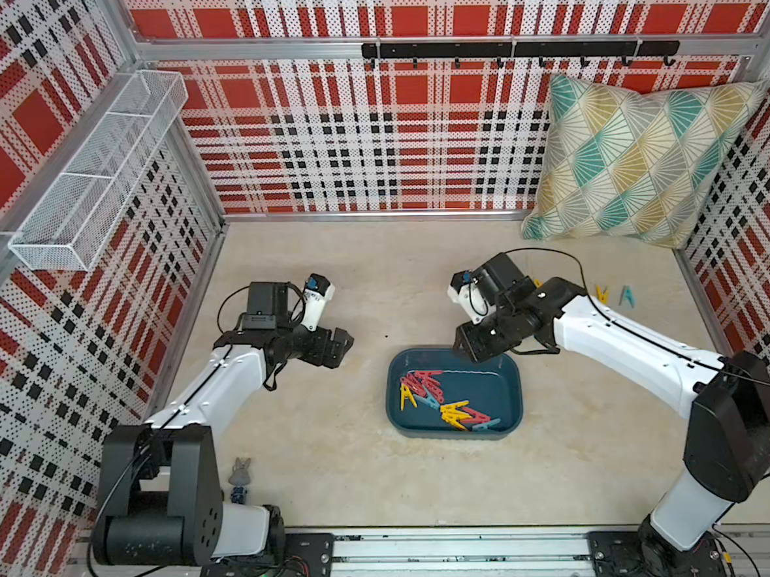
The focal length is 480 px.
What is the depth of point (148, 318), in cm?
98.8
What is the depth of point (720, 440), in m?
0.447
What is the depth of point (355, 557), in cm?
76.7
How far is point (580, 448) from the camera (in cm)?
86.6
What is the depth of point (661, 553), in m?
0.652
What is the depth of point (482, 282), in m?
0.698
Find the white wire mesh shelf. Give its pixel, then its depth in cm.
(72, 222), 70.5 cm
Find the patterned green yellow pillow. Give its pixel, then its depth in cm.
(621, 166), 96.5 cm
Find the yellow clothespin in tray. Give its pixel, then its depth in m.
(452, 413), 0.897 m
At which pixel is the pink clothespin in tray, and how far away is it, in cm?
(421, 382), 93.6 cm
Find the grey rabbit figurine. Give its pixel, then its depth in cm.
(240, 476), 81.4 cm
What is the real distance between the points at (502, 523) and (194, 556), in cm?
51.8
